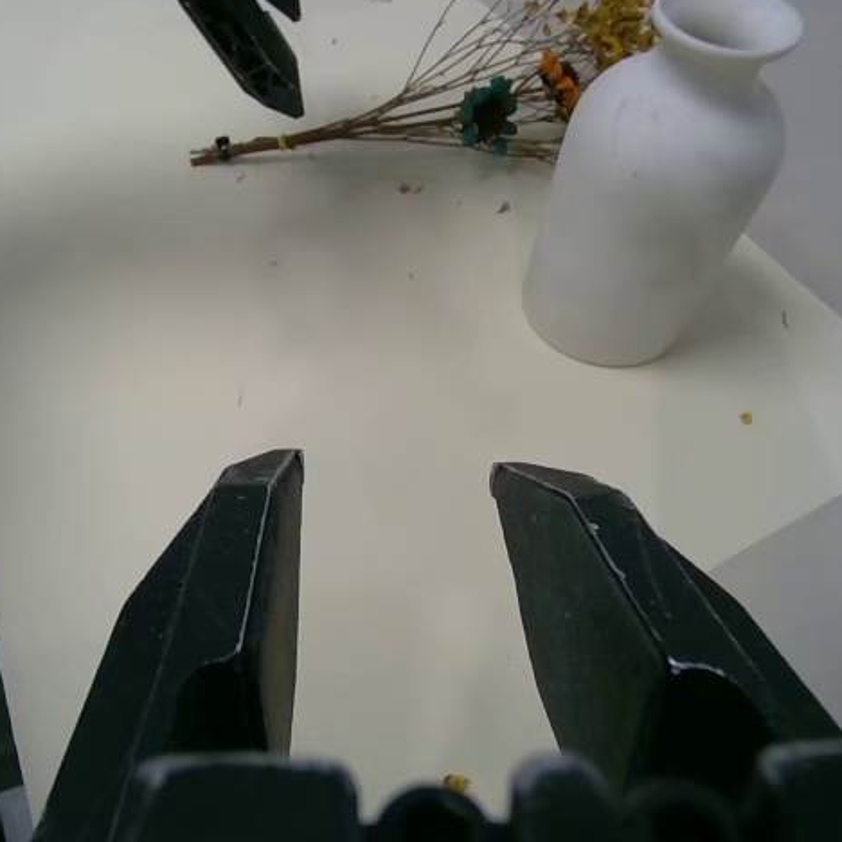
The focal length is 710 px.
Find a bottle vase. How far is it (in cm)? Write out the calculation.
Position in the image: (653, 179)
Endpoints: (566, 127), (755, 213)
Span in pixels = sqrt((755 - 566)^2 + (213 - 127)^2) = 208 px
Actual span ≈ 7.6 cm
Depth = focal length * actual span / span in pixels = 710 * 7.6 / 208 = 25.9 cm
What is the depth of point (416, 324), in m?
0.333
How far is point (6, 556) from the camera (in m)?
0.257
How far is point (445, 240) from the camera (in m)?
0.366
